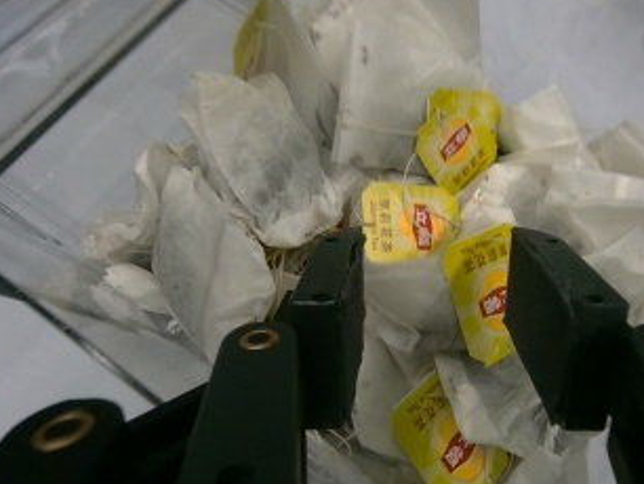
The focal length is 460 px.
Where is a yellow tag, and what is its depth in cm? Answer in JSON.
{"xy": [478, 291], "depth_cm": 11.7}
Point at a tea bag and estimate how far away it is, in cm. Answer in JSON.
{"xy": [409, 295], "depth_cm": 11.2}
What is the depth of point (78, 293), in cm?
18.3
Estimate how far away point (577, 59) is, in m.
0.231
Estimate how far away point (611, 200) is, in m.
0.122
